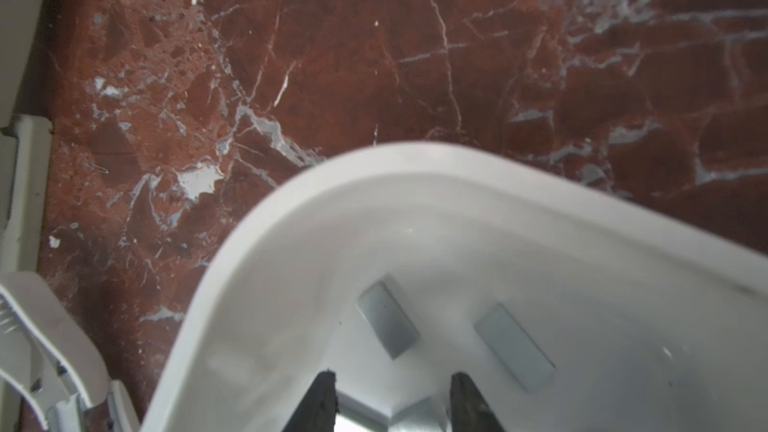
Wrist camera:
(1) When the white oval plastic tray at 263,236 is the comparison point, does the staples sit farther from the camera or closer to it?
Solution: Farther.
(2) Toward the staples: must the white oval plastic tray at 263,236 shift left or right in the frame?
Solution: Right.
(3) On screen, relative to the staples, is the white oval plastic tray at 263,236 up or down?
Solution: Up.
